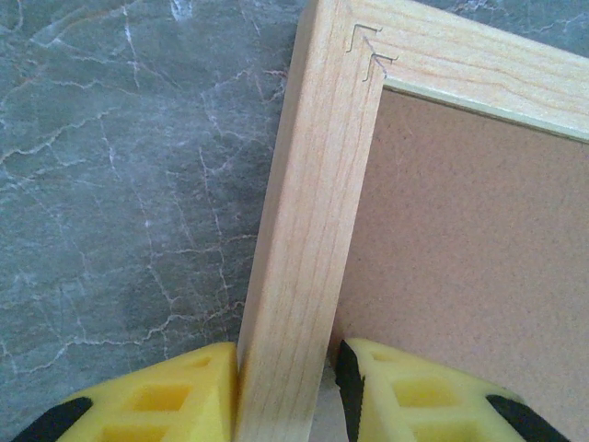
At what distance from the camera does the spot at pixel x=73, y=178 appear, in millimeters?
93 millimeters
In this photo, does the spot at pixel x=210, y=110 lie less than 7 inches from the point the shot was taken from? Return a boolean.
true
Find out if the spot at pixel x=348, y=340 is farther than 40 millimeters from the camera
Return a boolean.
true
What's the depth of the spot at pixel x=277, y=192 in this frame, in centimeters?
8 centimeters
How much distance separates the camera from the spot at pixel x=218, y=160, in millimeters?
100 millimeters
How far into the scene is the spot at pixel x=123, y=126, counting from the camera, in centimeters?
9 centimeters
